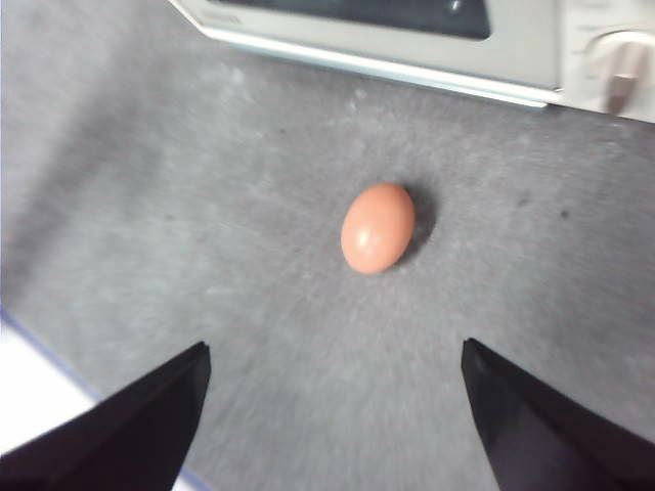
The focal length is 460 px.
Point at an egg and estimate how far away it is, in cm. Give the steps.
Position in the image: (379, 222)
Edge pixels: (356, 270), (399, 185)
Size in the image = sqrt((399 - 356)**2 + (270 - 185)**2) = 95 px
Physical size ~ 6.0 cm
Depth = focal length * physical size / size in the image = 460 * 6.0 / 95 = 29.1 cm
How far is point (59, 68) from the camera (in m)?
0.522
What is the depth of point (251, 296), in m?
0.342
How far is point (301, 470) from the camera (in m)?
0.293
